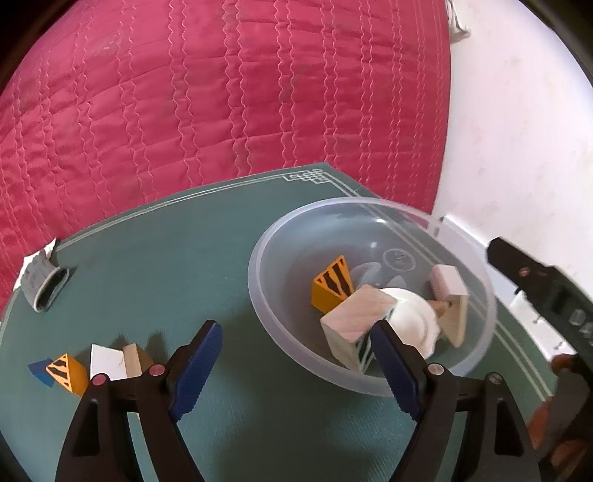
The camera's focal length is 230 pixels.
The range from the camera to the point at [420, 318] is 14.9 cm.
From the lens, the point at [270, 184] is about 38.2 cm away.
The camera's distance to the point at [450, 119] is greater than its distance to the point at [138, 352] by 40.7 cm.
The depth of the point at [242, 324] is 17.7 cm.
